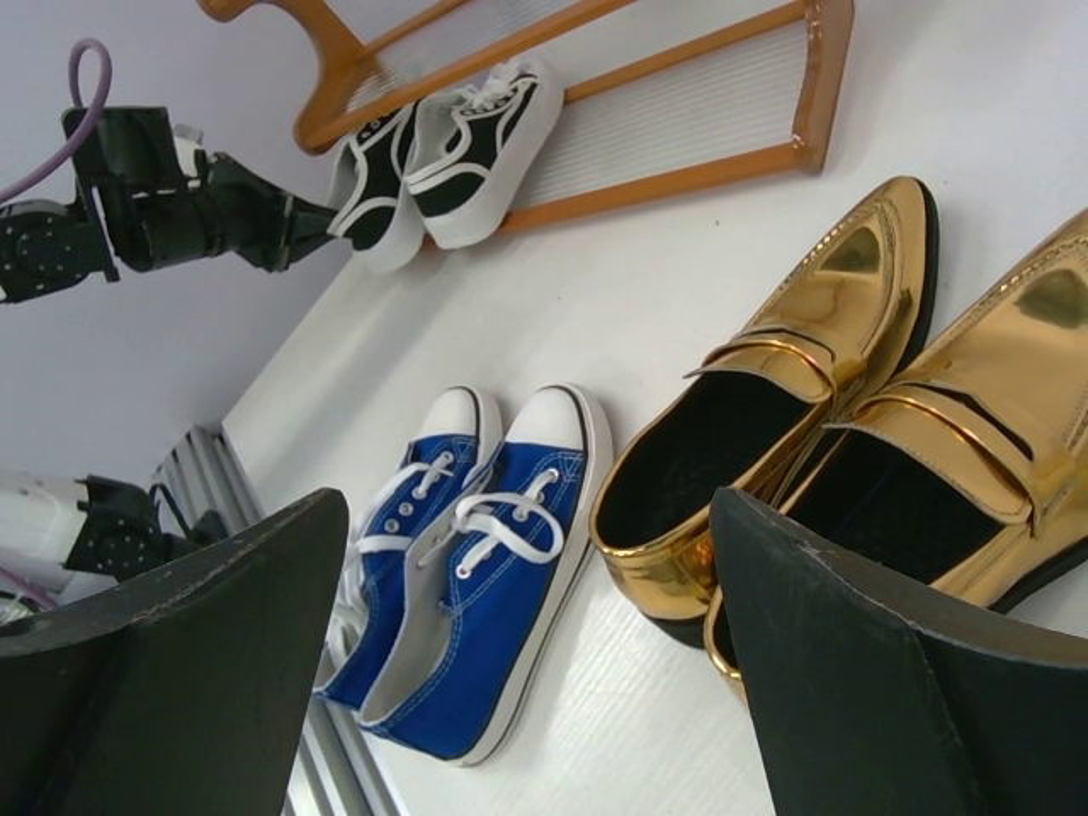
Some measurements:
Question: Which one, the loafer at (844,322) or the sneaker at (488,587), is not the rightmost of the two?
[a] the sneaker
[b] the loafer
Answer: a

Question: If a printed copy of the photo were rotated by 180 degrees once, where would the loafer be, right or left?
[a] left
[b] right
Answer: a

Question: If rows were numbered upward starting from the bottom edge, which of the sneaker or the loafer would be in a higher-numbered row?
[a] the loafer
[b] the sneaker
Answer: a

